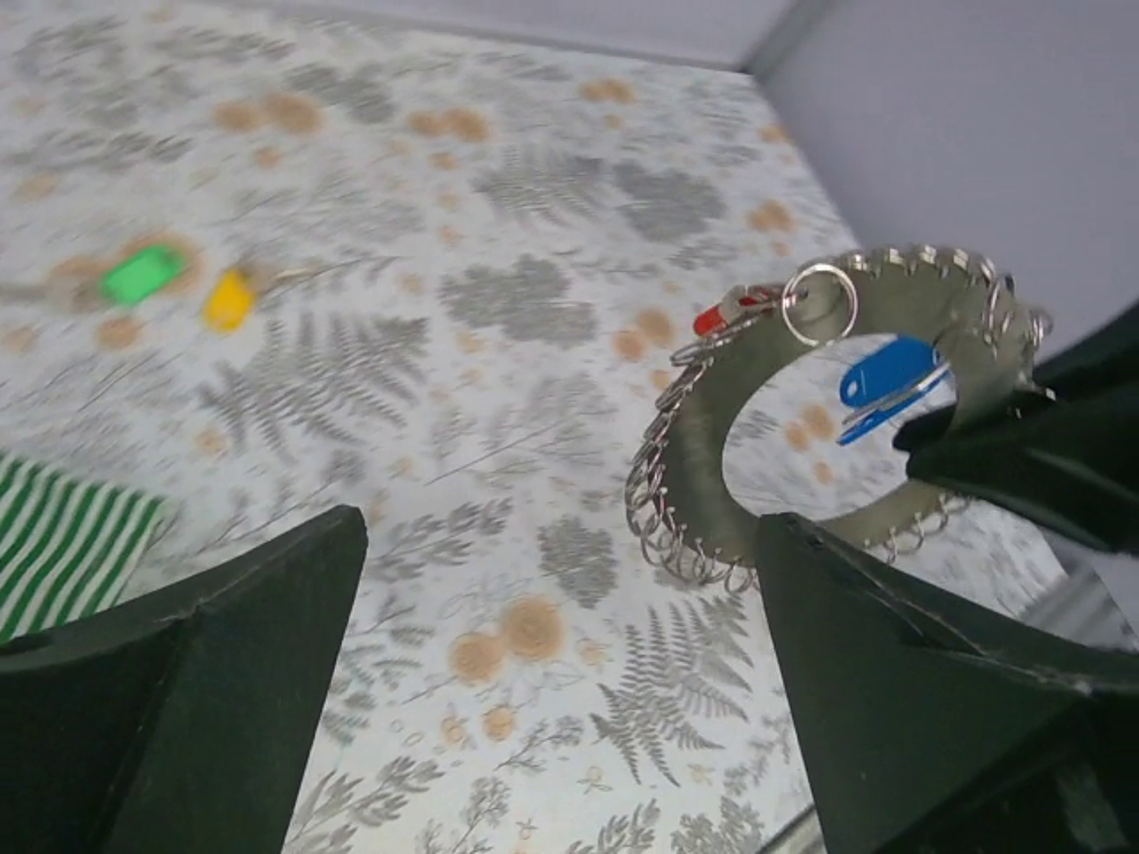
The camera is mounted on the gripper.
the green key located at (152, 267) grip opening ... 25 mm
the green key located at (152, 267) tip-to-tip length ... 48 mm
greater camera distance (the yellow key located at (232, 301), the green-and-white striped cloth located at (77, 534)) ... The yellow key
